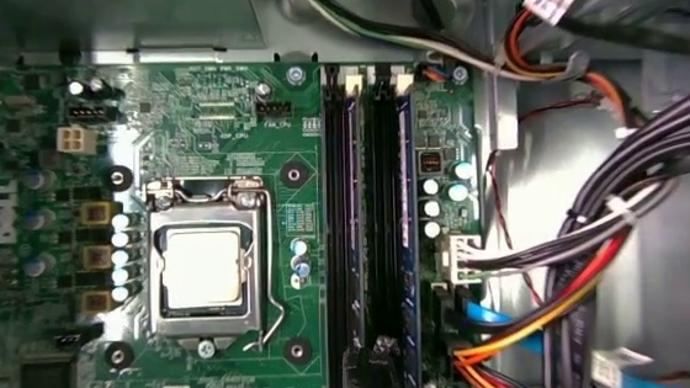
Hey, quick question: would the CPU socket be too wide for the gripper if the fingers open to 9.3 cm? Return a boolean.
False
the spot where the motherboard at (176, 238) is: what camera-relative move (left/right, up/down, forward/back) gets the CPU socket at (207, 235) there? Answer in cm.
Left 1.3 cm; down 0.1 cm; back 0.1 cm
